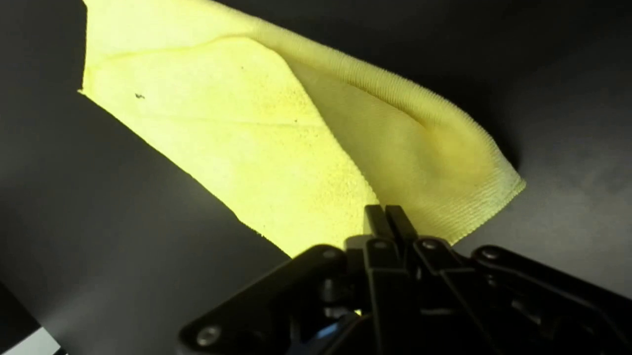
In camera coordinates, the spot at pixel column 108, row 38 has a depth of 31.5 cm.
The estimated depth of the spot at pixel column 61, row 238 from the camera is 57.1 cm.
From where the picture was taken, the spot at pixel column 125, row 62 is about 31.1 cm away.
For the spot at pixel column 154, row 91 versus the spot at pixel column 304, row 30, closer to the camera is the spot at pixel column 304, row 30.
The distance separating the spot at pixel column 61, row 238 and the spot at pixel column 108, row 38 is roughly 40.1 cm.
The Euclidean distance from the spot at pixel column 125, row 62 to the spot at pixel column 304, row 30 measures 16.8 cm.
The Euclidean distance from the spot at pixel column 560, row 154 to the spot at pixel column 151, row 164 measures 36.7 cm.
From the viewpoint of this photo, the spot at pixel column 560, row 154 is 21.4 cm away.
